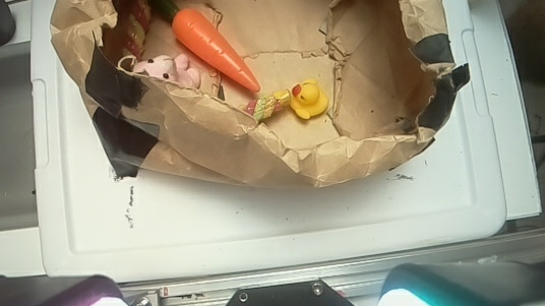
For the orange toy carrot to get to the yellow duck, it must be dragged across the image to the right.
For the yellow duck versus the orange toy carrot in the camera frame, the vertical direction is down.
